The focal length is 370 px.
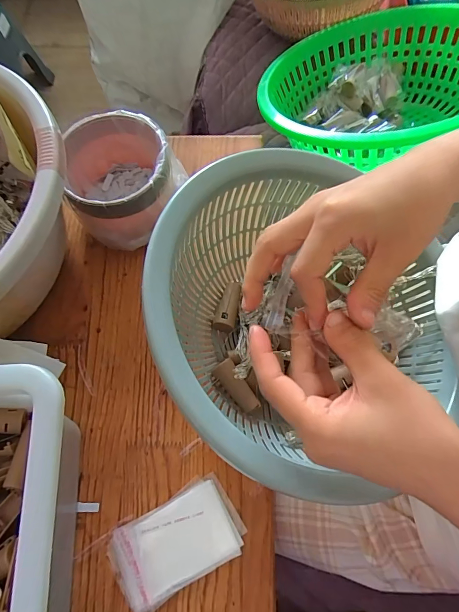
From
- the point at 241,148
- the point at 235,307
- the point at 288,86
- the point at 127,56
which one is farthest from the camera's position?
the point at 127,56

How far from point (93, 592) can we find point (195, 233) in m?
0.318

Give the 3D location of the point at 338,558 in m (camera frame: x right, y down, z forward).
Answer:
(0.104, 0.241, 0.348)

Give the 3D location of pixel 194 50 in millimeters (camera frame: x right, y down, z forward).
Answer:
(-71, -518, 740)

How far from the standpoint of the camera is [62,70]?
1.250 metres

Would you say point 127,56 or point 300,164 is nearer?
point 300,164

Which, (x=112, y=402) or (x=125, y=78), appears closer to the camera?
(x=112, y=402)

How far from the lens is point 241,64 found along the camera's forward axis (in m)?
0.663

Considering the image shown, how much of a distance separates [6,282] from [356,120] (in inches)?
19.68

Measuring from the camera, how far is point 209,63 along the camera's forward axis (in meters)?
0.685

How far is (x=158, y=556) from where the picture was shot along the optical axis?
1.033 feet

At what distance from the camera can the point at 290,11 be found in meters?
0.562

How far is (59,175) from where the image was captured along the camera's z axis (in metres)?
0.303

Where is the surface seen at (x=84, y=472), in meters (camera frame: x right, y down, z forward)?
(-0.136, 0.156, 0.342)

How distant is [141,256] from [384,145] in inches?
11.52

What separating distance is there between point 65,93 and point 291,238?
1360 mm

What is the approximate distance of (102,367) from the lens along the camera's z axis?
378 millimetres

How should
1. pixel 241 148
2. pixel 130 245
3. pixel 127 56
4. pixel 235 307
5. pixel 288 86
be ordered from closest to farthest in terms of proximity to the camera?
1. pixel 235 307
2. pixel 130 245
3. pixel 241 148
4. pixel 288 86
5. pixel 127 56

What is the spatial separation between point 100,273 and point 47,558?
0.879 ft

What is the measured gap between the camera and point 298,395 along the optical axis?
0.193m

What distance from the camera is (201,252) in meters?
0.351

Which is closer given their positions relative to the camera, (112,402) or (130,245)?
(112,402)

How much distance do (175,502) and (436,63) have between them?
0.677 meters
